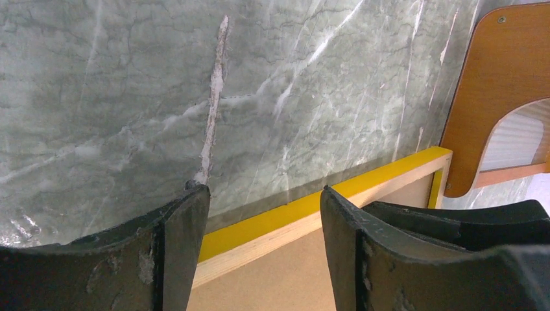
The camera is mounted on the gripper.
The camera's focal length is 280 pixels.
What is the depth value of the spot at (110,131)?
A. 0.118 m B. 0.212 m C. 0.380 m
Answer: A.
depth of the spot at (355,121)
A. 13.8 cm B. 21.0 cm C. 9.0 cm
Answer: B.
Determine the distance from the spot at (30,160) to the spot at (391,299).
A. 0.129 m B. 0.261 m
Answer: A.
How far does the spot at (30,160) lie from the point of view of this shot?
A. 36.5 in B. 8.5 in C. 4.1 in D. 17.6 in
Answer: C.
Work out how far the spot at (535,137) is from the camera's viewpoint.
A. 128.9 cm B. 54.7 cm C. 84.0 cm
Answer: B.
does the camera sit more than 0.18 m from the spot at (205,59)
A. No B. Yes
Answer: A.
